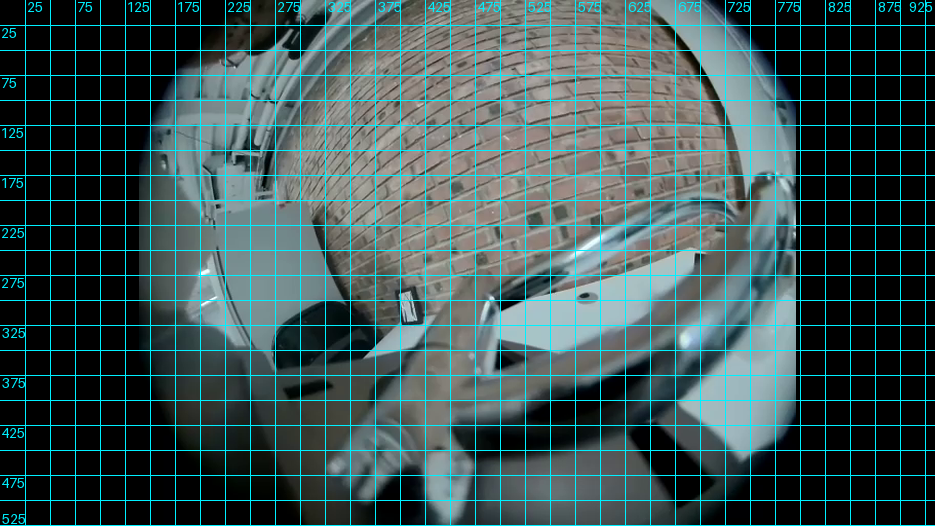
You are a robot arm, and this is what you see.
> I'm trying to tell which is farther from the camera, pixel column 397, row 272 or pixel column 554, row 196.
pixel column 397, row 272
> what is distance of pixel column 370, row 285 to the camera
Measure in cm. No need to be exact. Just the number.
67
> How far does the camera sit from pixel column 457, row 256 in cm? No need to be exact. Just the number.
51
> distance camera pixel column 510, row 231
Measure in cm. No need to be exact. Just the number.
44
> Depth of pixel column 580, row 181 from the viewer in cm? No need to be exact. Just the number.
35
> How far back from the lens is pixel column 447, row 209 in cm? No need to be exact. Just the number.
47
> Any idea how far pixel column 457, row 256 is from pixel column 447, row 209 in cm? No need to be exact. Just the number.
15
